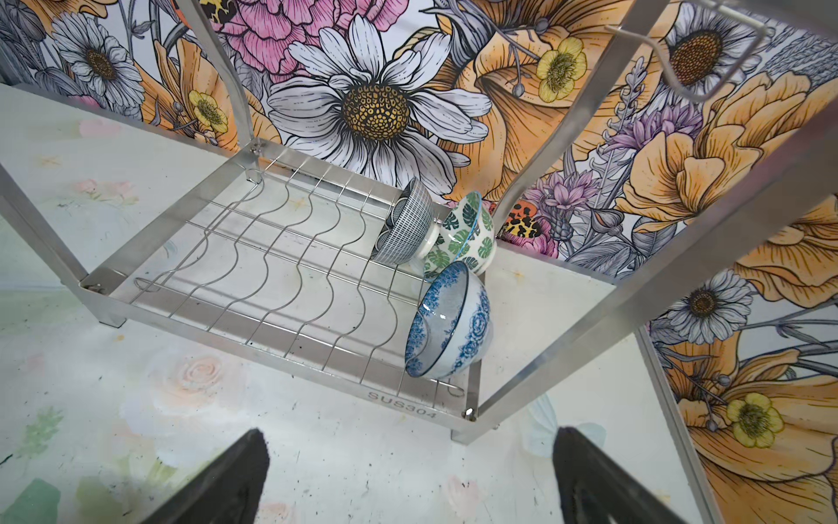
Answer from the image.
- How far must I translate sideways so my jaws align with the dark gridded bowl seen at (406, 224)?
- 0.1 cm left
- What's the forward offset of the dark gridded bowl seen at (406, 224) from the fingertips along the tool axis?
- about 25.9 cm
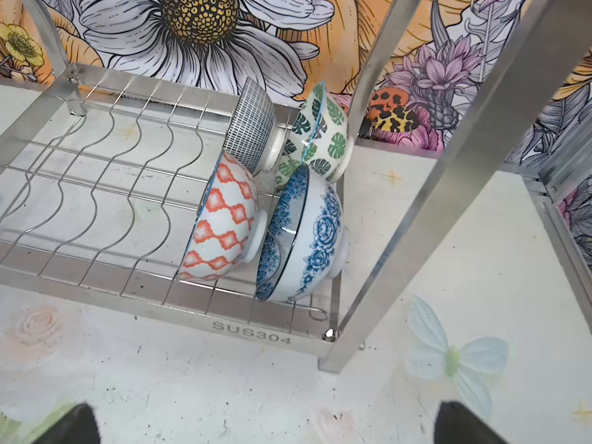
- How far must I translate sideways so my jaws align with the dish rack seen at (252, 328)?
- 0.8 cm left
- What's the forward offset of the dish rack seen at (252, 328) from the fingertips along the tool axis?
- about 15.2 cm
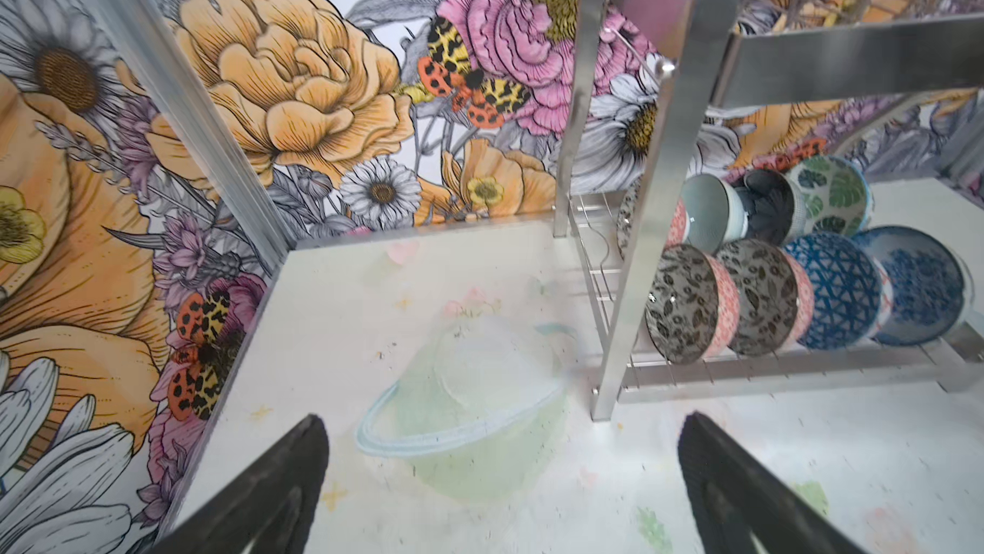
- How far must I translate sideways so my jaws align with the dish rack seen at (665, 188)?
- 9.0 cm right
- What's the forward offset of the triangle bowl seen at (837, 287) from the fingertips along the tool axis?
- about 24.2 cm
